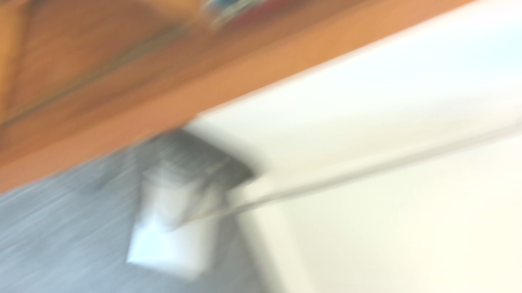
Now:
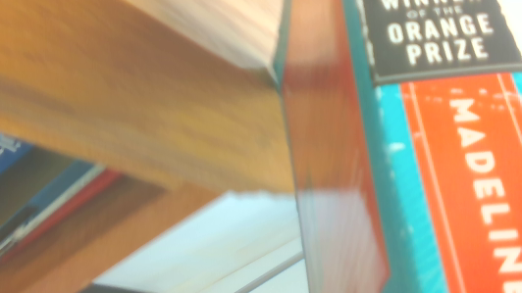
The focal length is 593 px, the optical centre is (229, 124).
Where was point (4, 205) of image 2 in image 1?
out of view
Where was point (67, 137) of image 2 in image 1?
out of view
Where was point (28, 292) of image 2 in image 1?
[287, 39]
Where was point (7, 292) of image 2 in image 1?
[256, 39]
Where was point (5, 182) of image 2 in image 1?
out of view
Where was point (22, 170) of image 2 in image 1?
out of view
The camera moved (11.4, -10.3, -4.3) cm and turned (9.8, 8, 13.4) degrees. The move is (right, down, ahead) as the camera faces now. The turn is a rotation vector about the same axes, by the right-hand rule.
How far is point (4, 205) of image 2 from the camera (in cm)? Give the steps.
Match in image 1: out of view, so can't triangulate
Depth ≈ 42.6 cm
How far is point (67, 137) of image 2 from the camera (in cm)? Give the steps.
Match in image 1: out of view, so can't triangulate
Depth ≈ 26.0 cm
